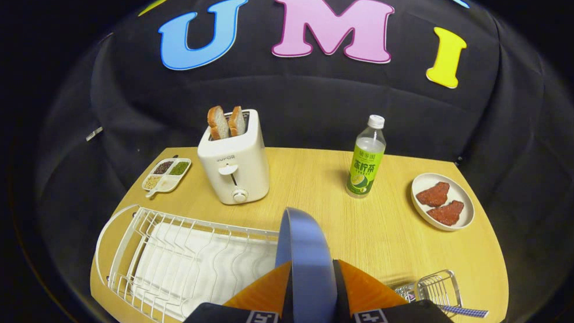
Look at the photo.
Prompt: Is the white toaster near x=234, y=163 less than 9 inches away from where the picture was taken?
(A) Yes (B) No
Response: B

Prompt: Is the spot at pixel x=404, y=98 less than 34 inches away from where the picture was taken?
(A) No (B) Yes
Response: B

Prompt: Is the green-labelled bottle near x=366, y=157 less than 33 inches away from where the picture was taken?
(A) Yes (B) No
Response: A

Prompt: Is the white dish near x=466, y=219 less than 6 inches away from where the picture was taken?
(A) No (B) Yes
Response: A

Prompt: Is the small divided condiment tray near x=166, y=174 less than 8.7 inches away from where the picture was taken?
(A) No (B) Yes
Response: A

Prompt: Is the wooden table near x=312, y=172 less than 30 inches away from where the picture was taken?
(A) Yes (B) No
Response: A

